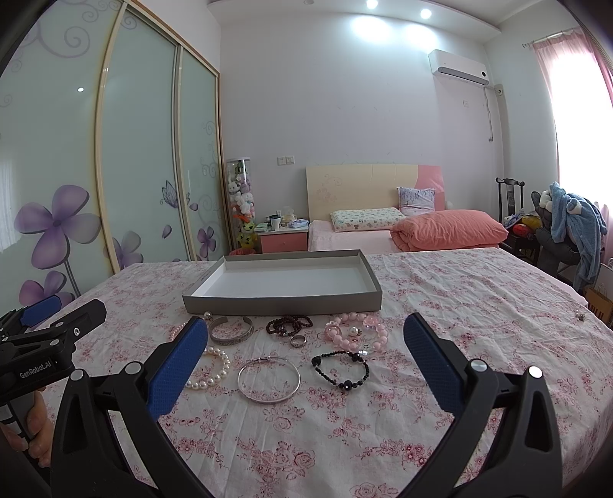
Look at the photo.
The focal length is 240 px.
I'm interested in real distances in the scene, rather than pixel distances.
distance from the spot at pixel 187,85 to the spot at pixel 431,70 is roughly 8.6 ft
Comparing how far the spot at pixel 187,85 and the spot at pixel 431,70 are from the camera, the nearer is the spot at pixel 187,85.
The spot at pixel 349,248 sits 5.2 ft from the camera.
The depth of the spot at pixel 358,172 minus the depth of the spot at pixel 290,383 comes out to 6.6 ft.
